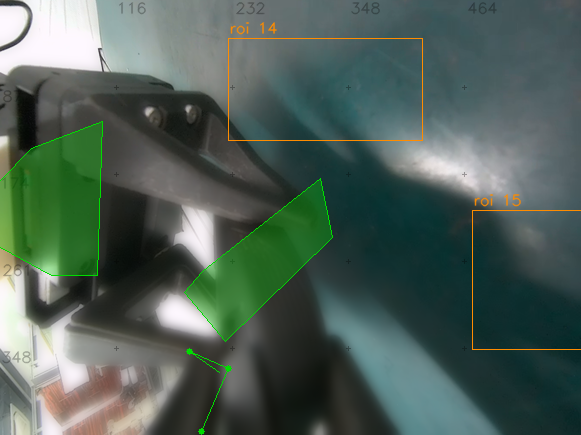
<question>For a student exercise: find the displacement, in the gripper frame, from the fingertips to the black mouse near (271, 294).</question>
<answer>right 2 mm, up 31 mm, back 6 mm</answer>
